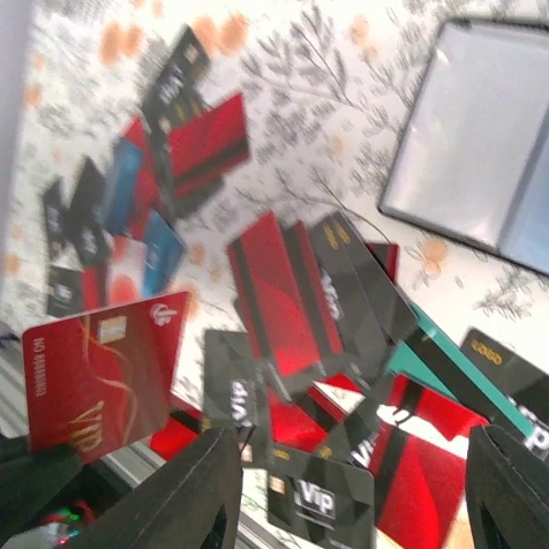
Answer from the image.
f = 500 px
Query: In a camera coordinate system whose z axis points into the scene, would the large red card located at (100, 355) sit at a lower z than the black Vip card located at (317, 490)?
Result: Yes
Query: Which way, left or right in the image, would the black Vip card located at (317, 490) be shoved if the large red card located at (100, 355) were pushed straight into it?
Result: Right
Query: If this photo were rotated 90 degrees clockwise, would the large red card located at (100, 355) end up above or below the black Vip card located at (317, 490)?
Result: Above
